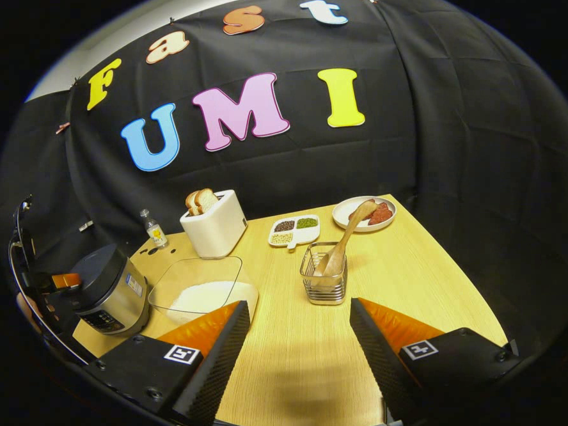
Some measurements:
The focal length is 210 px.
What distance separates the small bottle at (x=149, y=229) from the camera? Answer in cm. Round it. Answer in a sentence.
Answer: The camera's distance to the small bottle at (x=149, y=229) comes out to 70 cm.
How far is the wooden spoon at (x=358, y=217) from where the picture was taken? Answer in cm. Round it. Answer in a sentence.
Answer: From the viewpoint of this photo, the wooden spoon at (x=358, y=217) is 33 cm away.
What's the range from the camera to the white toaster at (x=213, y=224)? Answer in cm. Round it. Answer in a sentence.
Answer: The white toaster at (x=213, y=224) is at a depth of 56 cm.
